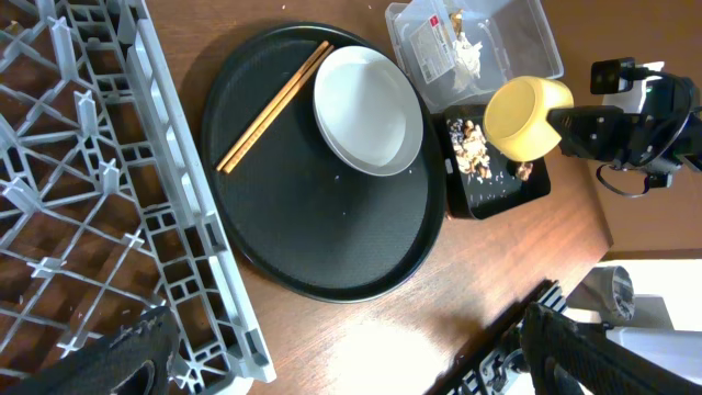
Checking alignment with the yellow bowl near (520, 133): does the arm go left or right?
Right.
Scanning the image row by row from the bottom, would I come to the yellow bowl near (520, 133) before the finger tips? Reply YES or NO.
NO.
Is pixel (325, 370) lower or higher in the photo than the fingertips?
Lower.
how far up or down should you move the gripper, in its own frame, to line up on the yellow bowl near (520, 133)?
2.0 in down.
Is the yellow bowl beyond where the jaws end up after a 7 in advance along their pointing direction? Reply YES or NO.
YES.
